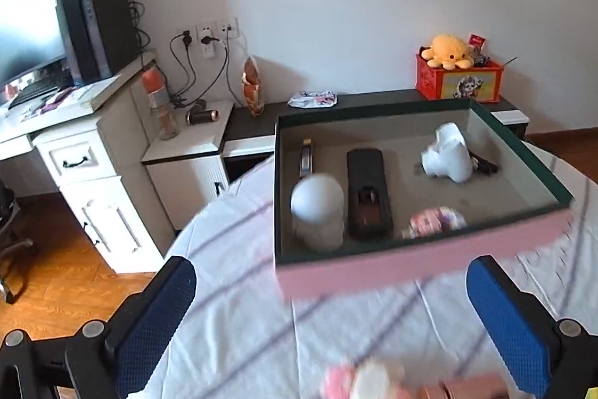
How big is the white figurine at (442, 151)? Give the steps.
Real size ≈ 5.9 cm
Opposite edges: (435, 135), (456, 182)
Apparent size = √((456 − 435)² + (182 − 135)²) = 51 px
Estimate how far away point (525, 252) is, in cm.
27.2
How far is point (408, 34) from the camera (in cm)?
128.4
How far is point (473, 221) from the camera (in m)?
0.32
